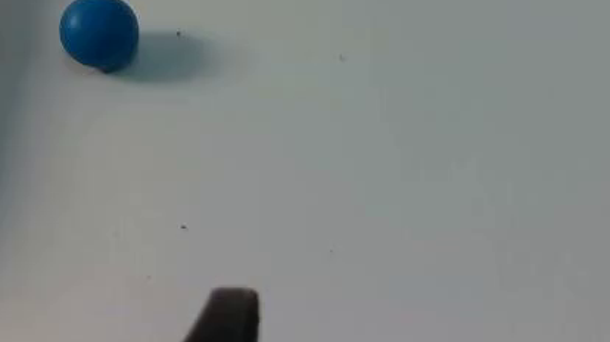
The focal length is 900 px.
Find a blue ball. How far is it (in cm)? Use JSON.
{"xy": [99, 24], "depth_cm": 48.9}
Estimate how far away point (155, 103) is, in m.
0.50
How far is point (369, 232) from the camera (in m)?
0.44
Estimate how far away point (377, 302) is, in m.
0.41
